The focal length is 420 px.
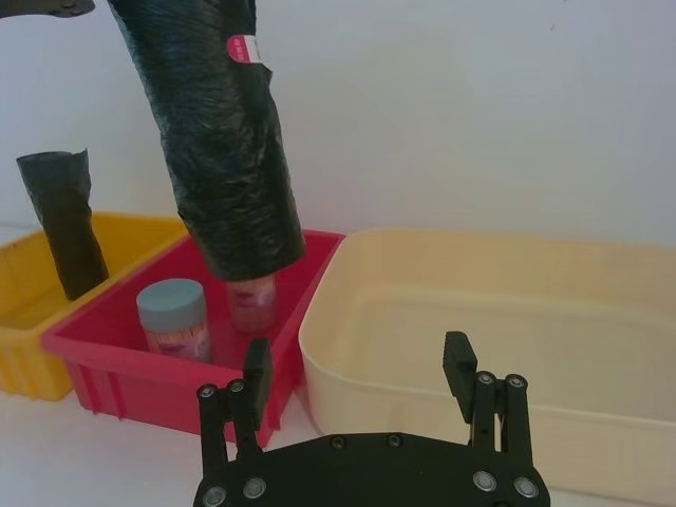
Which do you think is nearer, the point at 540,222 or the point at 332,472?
the point at 332,472

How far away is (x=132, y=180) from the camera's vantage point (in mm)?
585

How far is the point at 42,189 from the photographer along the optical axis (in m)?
0.424

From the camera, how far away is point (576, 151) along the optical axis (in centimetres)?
43.5

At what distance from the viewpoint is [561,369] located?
1.203 ft

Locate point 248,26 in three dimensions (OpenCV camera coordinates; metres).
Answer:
(-0.042, -0.105, 0.190)

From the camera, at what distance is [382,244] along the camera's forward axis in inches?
18.67

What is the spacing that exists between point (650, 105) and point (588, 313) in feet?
0.698

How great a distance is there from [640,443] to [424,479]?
0.640 ft

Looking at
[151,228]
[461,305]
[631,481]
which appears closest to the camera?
[631,481]

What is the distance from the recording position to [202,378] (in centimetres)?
26.7

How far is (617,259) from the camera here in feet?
1.380

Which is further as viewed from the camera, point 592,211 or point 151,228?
point 151,228

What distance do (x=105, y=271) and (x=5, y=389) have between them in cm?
17.7

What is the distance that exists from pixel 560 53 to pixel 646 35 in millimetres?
70

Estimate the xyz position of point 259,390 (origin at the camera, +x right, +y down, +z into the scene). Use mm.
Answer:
(-29, 49, 148)

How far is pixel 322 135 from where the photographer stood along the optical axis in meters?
0.499
